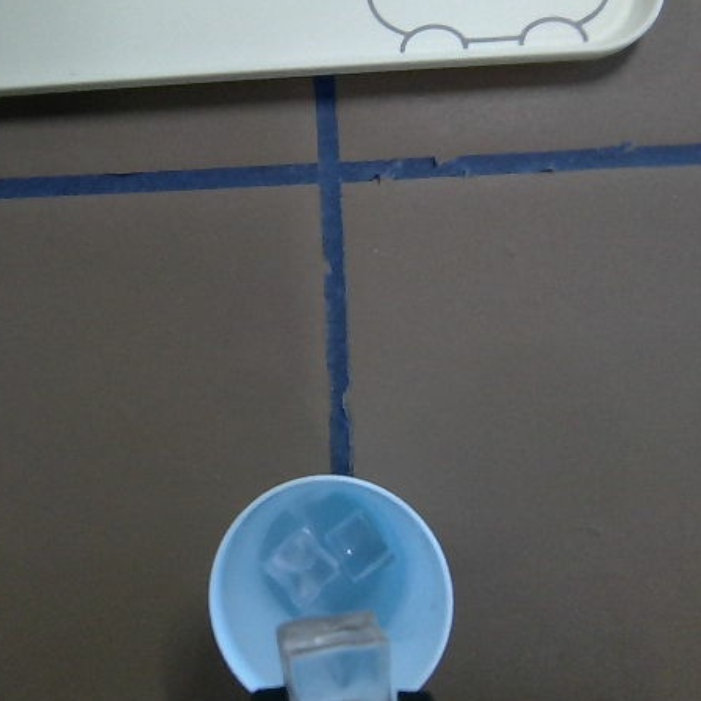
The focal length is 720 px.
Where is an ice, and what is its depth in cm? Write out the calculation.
Pixel: (337, 662)
Endpoints: (284, 679), (388, 664)
Size in the image = sqrt((388 - 284)^2 + (679 - 664)^2) = 105 px
Actual size: about 2.4 cm
Depth = focal length * actual size / size in the image = 720 * 2.4 / 105 = 16.5 cm
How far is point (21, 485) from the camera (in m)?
0.322
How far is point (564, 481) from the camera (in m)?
0.311
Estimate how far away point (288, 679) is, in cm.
16.2
